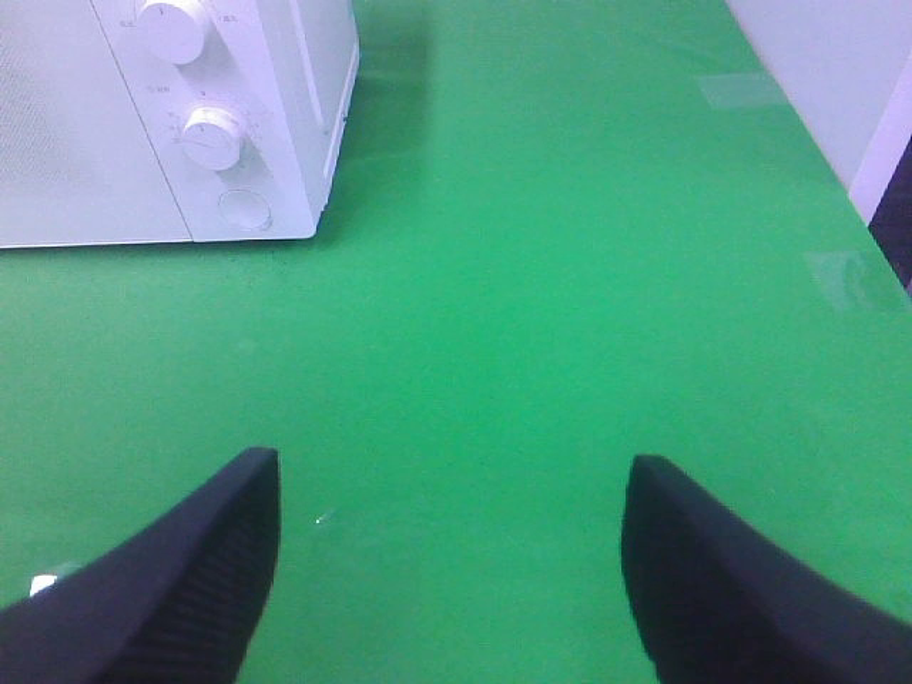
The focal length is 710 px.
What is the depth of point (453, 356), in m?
0.457
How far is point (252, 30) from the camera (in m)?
0.410
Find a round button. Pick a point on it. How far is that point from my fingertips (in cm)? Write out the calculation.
Where the fingertips would meet: pixel (457, 500), depth ≈ 12.0 cm
Round button: pixel (245, 210), depth ≈ 50.0 cm
Ahead = object depth - fingertip depth = 50.0 - 12.0 = 38.0 cm
Right of the fingertips ≈ -14.8 cm
Down from the fingertips ≈ -10.5 cm
Total distance = sqrt(ahead^2 + right^2 + down^2) = sqrt(38.0^2 + (-14.8)^2 + (-10.5)^2) = 42.1 cm
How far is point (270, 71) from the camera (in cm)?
42.8
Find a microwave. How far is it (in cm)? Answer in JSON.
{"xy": [163, 120], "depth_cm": 45.1}
